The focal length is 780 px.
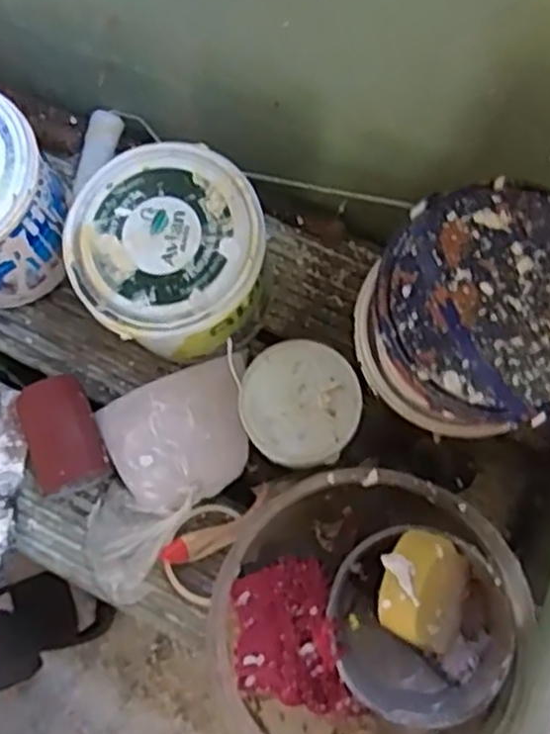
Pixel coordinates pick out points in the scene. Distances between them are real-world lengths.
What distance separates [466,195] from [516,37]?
0.380 feet

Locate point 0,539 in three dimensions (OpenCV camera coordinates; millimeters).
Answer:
(-273, 170, 795)

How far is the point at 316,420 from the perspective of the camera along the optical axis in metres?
0.688

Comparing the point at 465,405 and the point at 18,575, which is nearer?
the point at 465,405

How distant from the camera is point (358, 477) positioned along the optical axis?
0.667 metres

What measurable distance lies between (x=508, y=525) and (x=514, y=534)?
19 millimetres

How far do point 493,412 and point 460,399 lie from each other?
0.84 inches

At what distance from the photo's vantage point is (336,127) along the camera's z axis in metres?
0.714

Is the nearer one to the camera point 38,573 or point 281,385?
point 281,385

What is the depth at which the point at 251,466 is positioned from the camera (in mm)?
830

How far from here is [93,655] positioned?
1.312 metres

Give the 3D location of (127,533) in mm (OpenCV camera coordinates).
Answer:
(-144, 160, 779)

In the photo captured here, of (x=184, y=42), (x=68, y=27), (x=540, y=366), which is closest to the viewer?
(x=540, y=366)

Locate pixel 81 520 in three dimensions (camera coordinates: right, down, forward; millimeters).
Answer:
(-201, 157, 827)

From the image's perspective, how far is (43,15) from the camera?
749 mm

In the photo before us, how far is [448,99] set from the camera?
0.605m

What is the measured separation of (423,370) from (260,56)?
335 mm

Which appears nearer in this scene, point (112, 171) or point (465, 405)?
point (465, 405)

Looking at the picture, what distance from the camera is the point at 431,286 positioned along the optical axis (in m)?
0.496

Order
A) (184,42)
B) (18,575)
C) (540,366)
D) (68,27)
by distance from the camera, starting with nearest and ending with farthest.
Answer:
1. (540,366)
2. (184,42)
3. (68,27)
4. (18,575)

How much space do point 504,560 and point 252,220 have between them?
0.344 m

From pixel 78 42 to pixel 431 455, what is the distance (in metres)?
0.540

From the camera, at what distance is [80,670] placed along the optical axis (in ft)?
4.279
